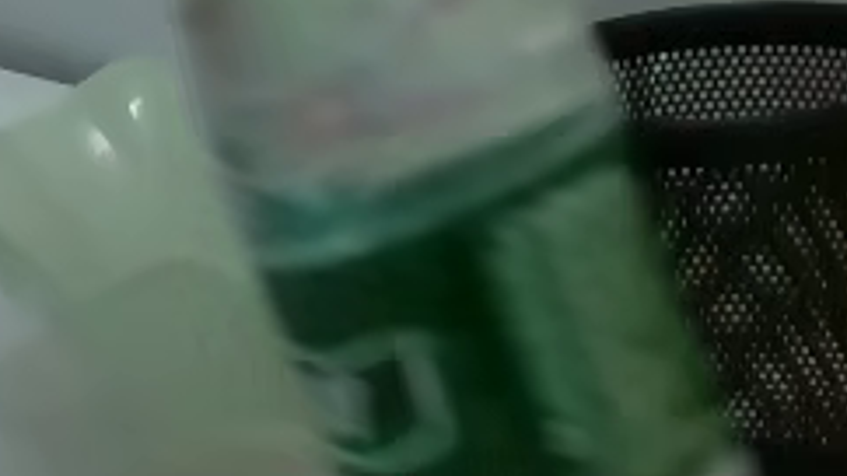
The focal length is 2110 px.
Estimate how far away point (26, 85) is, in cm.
86.0
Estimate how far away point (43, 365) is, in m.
0.57
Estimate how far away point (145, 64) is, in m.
0.61
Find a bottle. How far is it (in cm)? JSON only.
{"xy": [393, 61], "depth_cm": 29.5}
